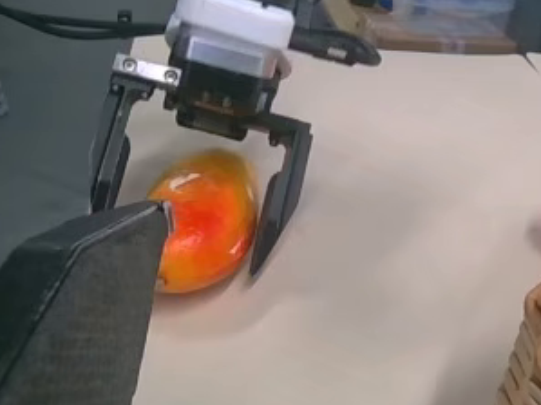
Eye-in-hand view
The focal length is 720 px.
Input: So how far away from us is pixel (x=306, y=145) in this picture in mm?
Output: 363 mm
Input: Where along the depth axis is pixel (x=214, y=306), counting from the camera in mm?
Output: 361 mm
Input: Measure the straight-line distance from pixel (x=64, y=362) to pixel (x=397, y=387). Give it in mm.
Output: 261 mm
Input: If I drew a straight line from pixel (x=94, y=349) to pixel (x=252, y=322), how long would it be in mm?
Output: 277 mm
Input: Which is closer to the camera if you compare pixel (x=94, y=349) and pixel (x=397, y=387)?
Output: Pixel (x=94, y=349)
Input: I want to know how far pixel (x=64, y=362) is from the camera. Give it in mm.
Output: 70 mm
